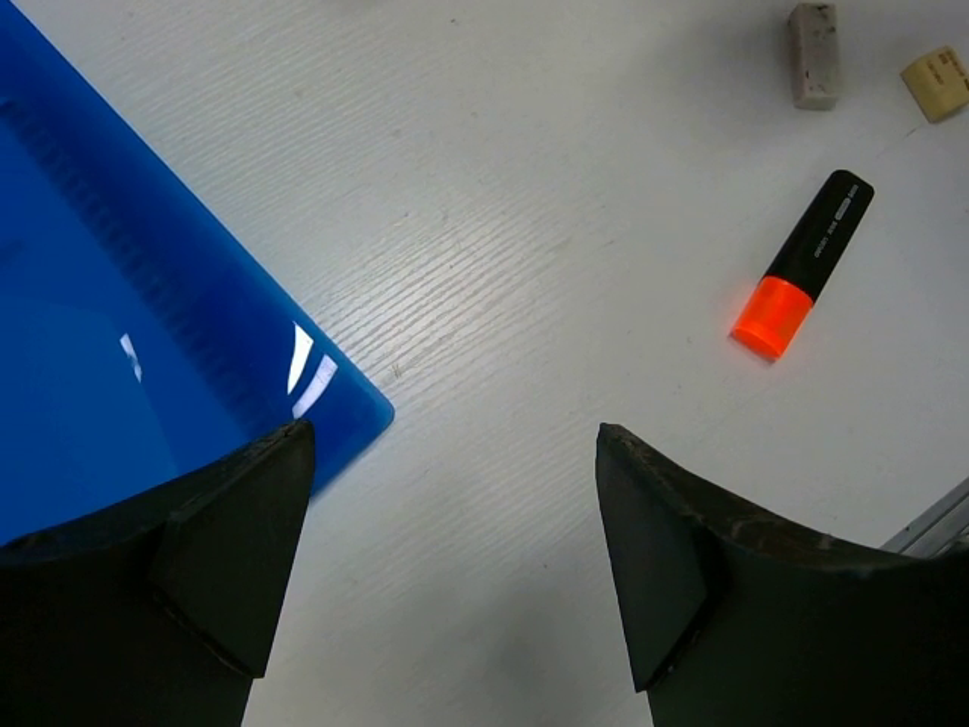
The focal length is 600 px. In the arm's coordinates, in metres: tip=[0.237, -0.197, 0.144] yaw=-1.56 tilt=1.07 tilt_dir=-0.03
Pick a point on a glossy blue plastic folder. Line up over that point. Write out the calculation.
Glossy blue plastic folder: pixel (156, 352)
Spot straight below the gripper: (442, 457)
Offset right in the image ≈ -0.129 m
Offset up in the image ≈ 0.045 m
Image right, in the arm's axes = (cos(yaw), sin(yaw)) = (cos(-1.56), sin(-1.56)) = (0.011, -1.000)
Image up, in the arm's axes = (-sin(yaw), cos(yaw)) = (1.000, 0.011)
Move = offset right * image right + offset up * image up = -0.129 * (0.011, -1.000) + 0.045 * (1.000, 0.011) = (0.044, 0.129) m
New position = tip + move = (0.237, -0.197) + (0.044, 0.129) = (0.281, -0.068) m
Distance to move = sqrt(0.044^2 + 0.129^2) = 0.136 m
Lined up before moving (within 0.02 m)? 0.136 >= 0.02, so no
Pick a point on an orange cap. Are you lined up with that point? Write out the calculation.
Orange cap: pixel (778, 306)
Spot straight below the gripper: (442, 457)
Offset right in the image ≈ 0.159 m
Offset up in the image ≈ 0.070 m
Image right, in the arm's axes = (cos(yaw), sin(yaw)) = (cos(-1.56), sin(-1.56)) = (0.011, -1.000)
Image up, in the arm's axes = (-sin(yaw), cos(yaw)) = (1.000, 0.011)
Move = offset right * image right + offset up * image up = 0.159 * (0.011, -1.000) + 0.070 * (1.000, 0.011) = (0.072, -0.158) m
New position = tip + move = (0.237, -0.197) + (0.072, -0.158) = (0.309, -0.355) m
Distance to move = sqrt(0.072^2 + (-0.158)^2) = 0.174 m
Lined up (within 0.02 m)? 0.174 >= 0.02, so no
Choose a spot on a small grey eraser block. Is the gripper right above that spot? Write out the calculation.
Small grey eraser block: pixel (815, 59)
Spot straight below the gripper: (442, 457)
Offset right in the image ≈ 0.192 m
Offset up in the image ≈ 0.205 m
Image right, in the arm's axes = (cos(yaw), sin(yaw)) = (cos(-1.56), sin(-1.56)) = (0.011, -1.000)
Image up, in the arm's axes = (-sin(yaw), cos(yaw)) = (1.000, 0.011)
Move = offset right * image right + offset up * image up = 0.192 * (0.011, -1.000) + 0.205 * (1.000, 0.011) = (0.207, -0.190) m
New position = tip + move = (0.237, -0.197) + (0.207, -0.190) = (0.444, -0.387) m
Distance to move = sqrt(0.207^2 + (-0.190)^2) = 0.281 m
Lined up (within 0.02 m)? 0.281 >= 0.02, so no
